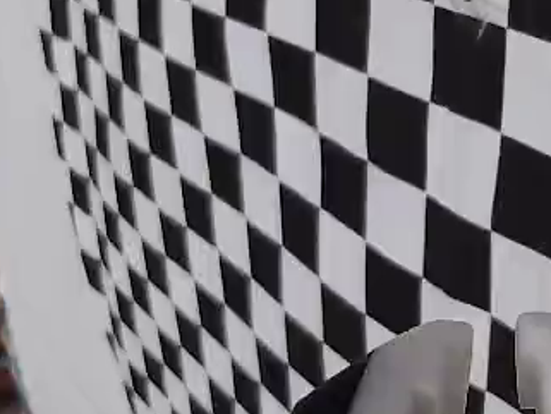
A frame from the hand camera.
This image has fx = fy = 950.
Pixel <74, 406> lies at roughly 555 mm from the camera.
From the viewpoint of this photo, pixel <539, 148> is 159 mm away.
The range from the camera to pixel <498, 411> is 193 mm.
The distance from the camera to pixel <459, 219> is 184 mm.
